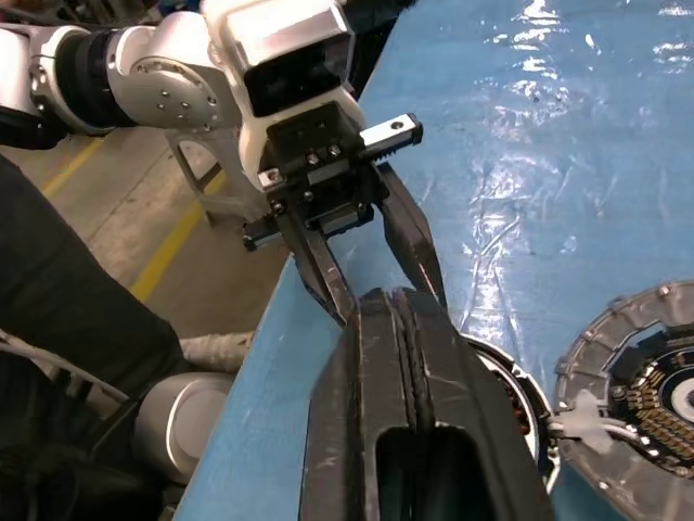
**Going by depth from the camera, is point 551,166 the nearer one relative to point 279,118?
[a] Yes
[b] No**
b

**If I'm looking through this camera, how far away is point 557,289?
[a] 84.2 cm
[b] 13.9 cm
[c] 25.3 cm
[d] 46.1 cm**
c

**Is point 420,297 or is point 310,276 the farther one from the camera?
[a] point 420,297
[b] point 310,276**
b

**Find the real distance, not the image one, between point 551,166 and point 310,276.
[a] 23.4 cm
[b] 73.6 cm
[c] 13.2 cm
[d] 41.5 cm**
a

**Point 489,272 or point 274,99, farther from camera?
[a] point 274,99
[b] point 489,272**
b

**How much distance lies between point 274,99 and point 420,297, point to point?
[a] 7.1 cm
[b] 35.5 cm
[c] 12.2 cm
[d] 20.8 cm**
c

